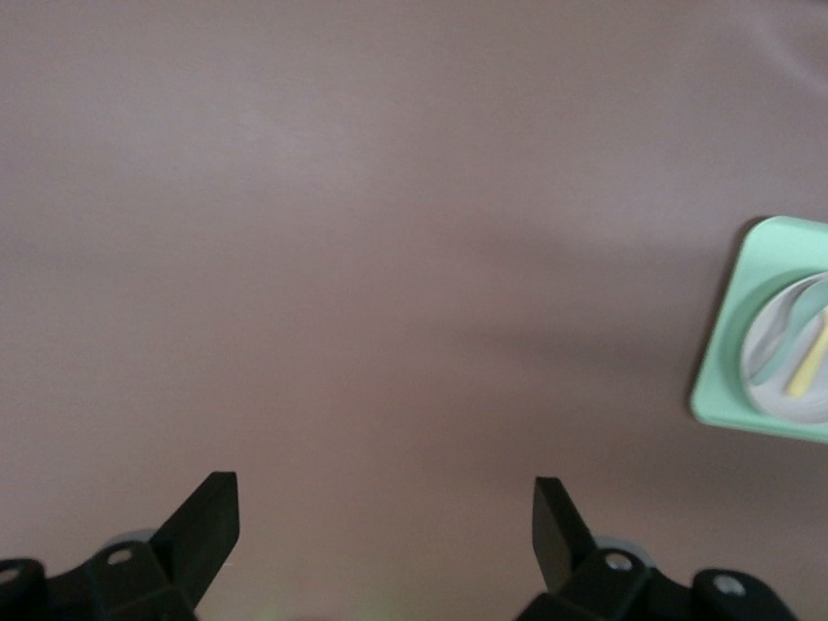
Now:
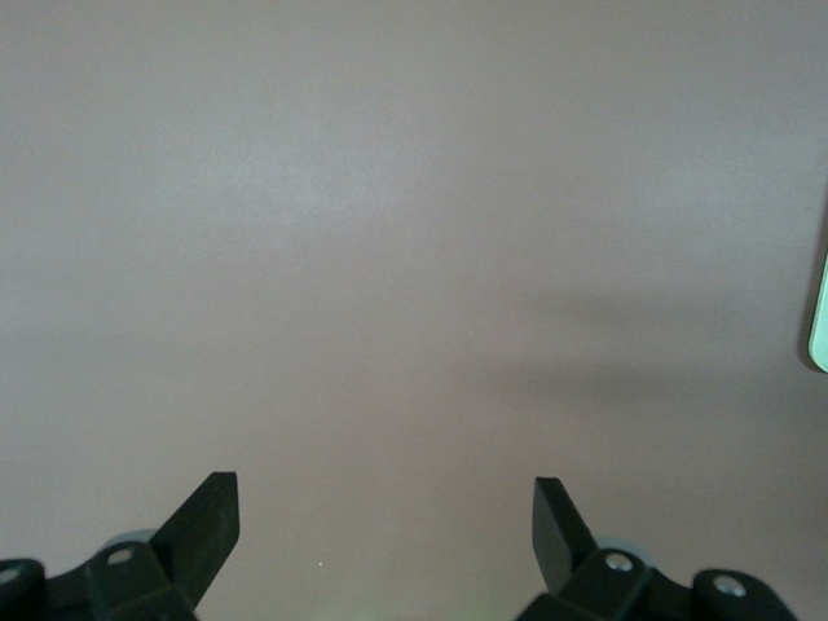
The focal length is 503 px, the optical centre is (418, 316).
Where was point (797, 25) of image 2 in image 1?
[719, 108]
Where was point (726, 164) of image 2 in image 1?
[644, 228]
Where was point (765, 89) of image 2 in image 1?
[685, 163]
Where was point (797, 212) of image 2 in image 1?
[699, 279]
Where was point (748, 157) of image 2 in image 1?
[664, 223]
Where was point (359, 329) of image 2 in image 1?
[281, 348]
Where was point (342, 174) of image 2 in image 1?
[274, 192]
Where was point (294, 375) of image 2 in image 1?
[211, 387]
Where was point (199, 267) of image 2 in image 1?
[116, 270]
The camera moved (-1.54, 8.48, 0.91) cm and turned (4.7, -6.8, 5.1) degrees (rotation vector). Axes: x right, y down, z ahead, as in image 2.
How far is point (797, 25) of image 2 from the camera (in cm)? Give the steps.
Match in image 1: (719, 108)
Lens distortion: small
With the camera's turn undone = (719, 108) rotated by (-4.7, 6.8, -5.1) degrees = (775, 111)
Parallax in y = 111 − 25 = 86 px
Pixels from centre = 111 − 316 = -205 px
Depth = (focal length × move down − pixels from centre × move ahead) ÷ parallax = (503 × 8.48 − (-205) × 0.91) ÷ 86 = (4265.44 − (-186.55)) ÷ 86 = 4451.99 ÷ 86 = 51.8 cm
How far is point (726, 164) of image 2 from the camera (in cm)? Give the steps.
Match in image 1: (644, 228)
Lens distortion: small
With the camera's turn undone = (644, 228) rotated by (-4.7, 6.8, -5.1) degrees = (709, 243)
Parallax in y = 243 − 164 = 79 px
Pixels from centre = 243 − 316 = -73 px
Depth = (focal length × move down − pixels from centre × move ahead) ÷ parallax = (503 × 8.48 − (-73) × 0.91) ÷ 79 = (4265.44 − (-66.43)) ÷ 79 = 4331.87 ÷ 79 = 54.8 cm
